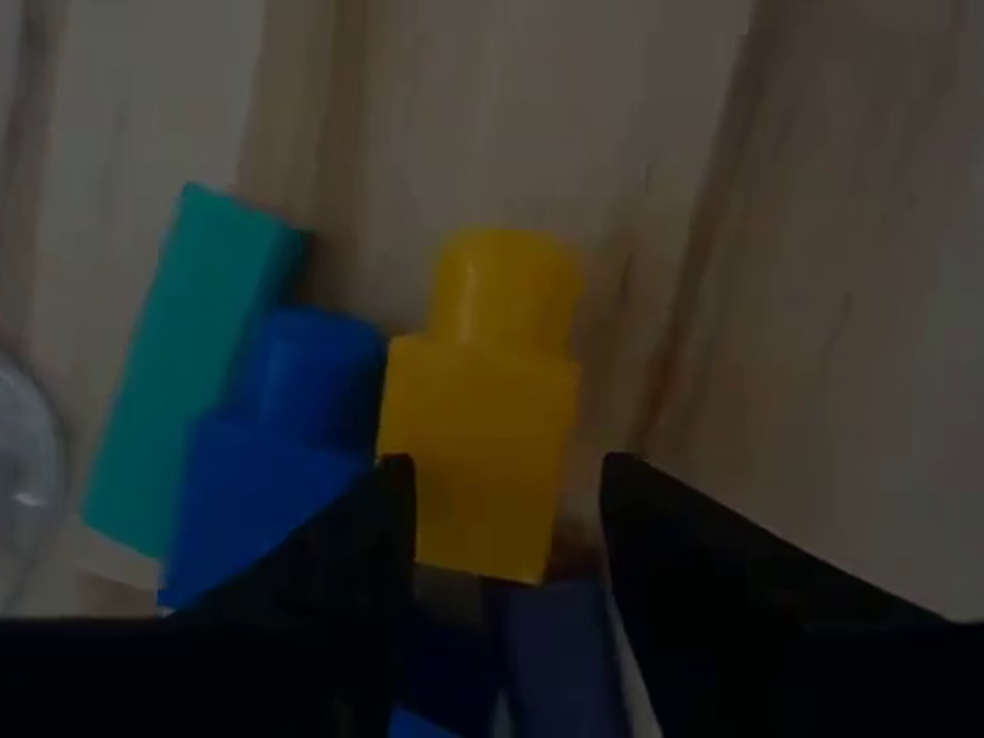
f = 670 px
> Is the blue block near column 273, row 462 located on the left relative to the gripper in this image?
Yes
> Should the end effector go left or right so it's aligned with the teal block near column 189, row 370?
Going by the photo, left.
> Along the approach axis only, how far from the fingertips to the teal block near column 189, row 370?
Approx. 2.8 cm.
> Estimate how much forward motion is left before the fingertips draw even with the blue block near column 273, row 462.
Approximately 0.8 cm.
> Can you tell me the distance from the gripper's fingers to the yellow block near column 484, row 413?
The yellow block near column 484, row 413 is 1.4 cm away.
